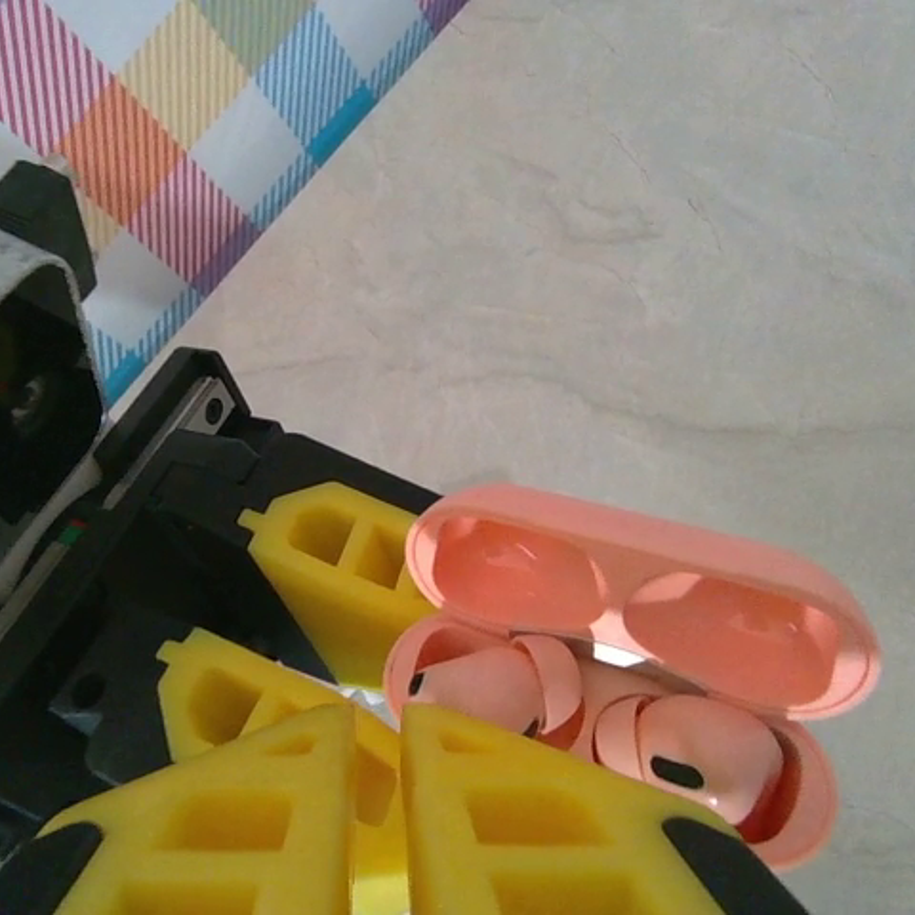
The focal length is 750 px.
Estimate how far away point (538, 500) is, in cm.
10.4
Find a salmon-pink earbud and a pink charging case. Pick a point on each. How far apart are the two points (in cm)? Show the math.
Salmon-pink earbud: pixel (490, 685), depth ≈ 10.1 cm
Pink charging case: pixel (740, 624), depth ≈ 9.7 cm
Gap across the image ≈ 3.3 cm
Depth gap = 10.1 - 9.7 = 0.4 cm
Straight-line distance = sqrt(gap across the image^2 + depth gap^2) = sqrt(3.3^2 + 0.4^2) = 3.3 cm
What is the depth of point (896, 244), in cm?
39.7
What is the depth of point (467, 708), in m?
0.099
